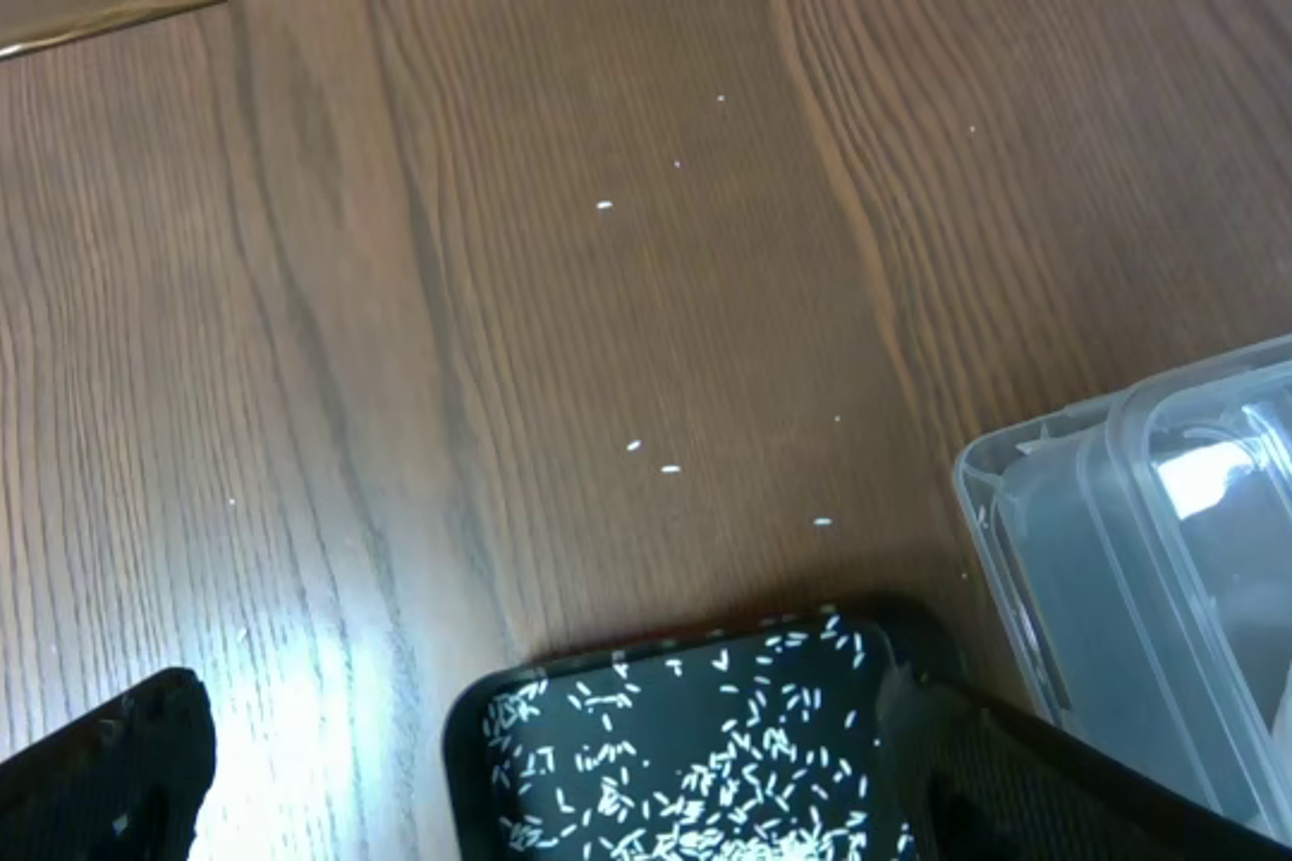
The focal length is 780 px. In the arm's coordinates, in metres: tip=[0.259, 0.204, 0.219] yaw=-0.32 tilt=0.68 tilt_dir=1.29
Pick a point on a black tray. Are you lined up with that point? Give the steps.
Black tray: at (673, 718)
Going straight down, the gripper lands at: (551, 635)
Error right in the picture ≈ 0.049 m
Error up in the picture ≈ -0.031 m
Picture right, in the arm's axes = (cos(yaw), sin(yaw)) = (cos(-0.32), sin(-0.32)) = (0.949, -0.315)
Picture up, in the arm's axes = (-sin(yaw), cos(yaw)) = (0.315, 0.949)
Move = error right * picture right + error up * picture up = 0.049 * (0.949, -0.315) + (-0.031) * (0.315, 0.949) = (0.037, -0.045) m
Target = tip + move = (0.259, 0.204) + (0.037, -0.045) = (0.296, 0.159) m
Length of the move = sqrt(0.037^2 + (-0.045)^2) = 0.058 m
Lined up (within 0.02 m)? 0.058 >= 0.02, so no
